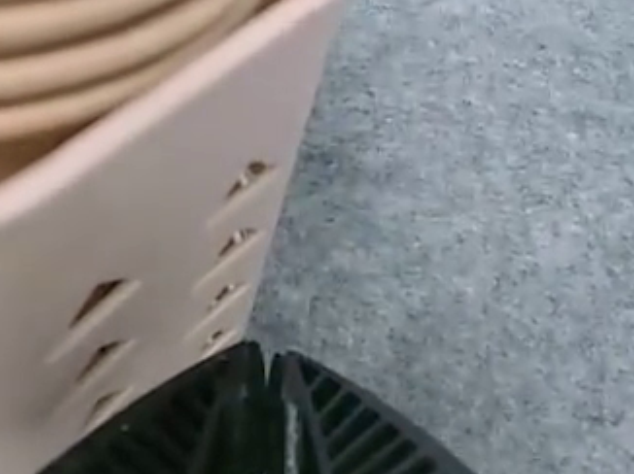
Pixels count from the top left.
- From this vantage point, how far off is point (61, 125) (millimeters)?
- ~80 mm
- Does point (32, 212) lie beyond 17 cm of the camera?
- No
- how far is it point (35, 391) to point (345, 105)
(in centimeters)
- ~20.7 cm
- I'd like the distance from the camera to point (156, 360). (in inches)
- ~5.8 in
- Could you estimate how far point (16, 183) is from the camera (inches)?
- ~3.1 in
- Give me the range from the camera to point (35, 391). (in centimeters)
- ~11.8 cm
